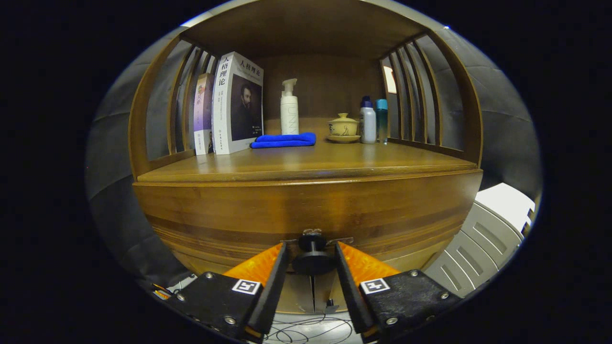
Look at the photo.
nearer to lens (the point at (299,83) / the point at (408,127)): the point at (408,127)
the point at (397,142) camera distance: 39.6 centimetres
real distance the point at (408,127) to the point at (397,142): 6.5 centimetres
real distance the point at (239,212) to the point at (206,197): 3.9 centimetres
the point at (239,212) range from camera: 13.4 centimetres
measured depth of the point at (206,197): 12.9 centimetres
